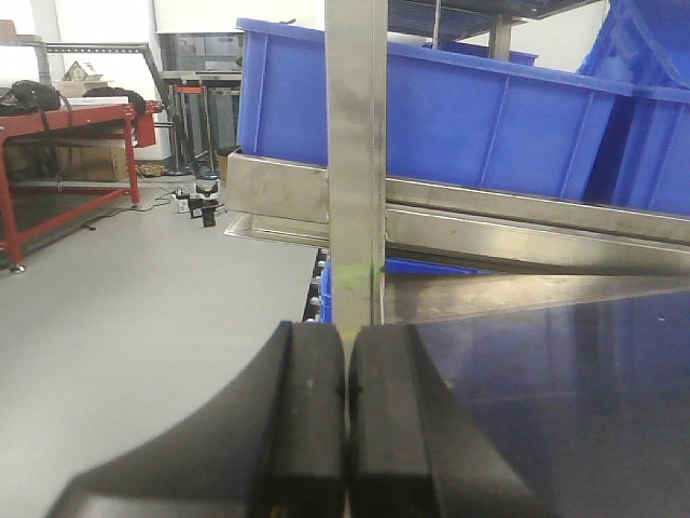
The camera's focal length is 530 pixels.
Estimate the camera's range to the steel post at pixel (356, 162). A rough figure will do.
~583 millimetres.
Check which of the surface at (51, 288) and the surface at (537, 405) is farther from the camera.
The surface at (51, 288).
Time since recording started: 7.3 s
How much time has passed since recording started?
7.3 seconds have passed since recording started.
distance from the steel post at pixel (356, 162) to the surface at (209, 346)? A rough figure will do.
~1581 millimetres.
Which is closer to where the photo was taken from, the surface at (444, 204) or the surface at (209, 346)?
The surface at (444, 204).
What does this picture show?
It shows an indoor work area with large blue plastic bins on a metal frame, a metal post in front, a red workbench on the left, and dark gripper fingers at the bottom edge.
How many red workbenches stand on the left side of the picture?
There is one red workbench on the left.
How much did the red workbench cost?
Can't tell from the photo.
